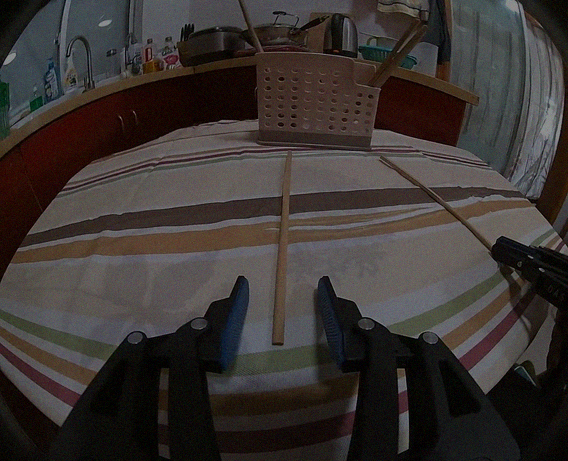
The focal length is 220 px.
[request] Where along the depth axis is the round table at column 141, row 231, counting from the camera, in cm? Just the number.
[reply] 16.9
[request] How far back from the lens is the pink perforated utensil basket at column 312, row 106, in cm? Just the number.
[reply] 27.8
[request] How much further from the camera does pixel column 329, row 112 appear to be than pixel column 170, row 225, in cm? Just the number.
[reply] 10.6
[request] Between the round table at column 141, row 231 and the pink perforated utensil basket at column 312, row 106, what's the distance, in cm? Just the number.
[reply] 26.9
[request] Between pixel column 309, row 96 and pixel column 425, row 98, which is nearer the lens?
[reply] pixel column 309, row 96
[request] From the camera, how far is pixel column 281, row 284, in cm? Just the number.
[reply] 13.5
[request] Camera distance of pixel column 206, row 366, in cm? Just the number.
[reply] 5.9
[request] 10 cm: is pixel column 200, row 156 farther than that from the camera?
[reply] yes
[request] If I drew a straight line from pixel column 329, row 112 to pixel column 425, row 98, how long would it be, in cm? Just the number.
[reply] 53.9
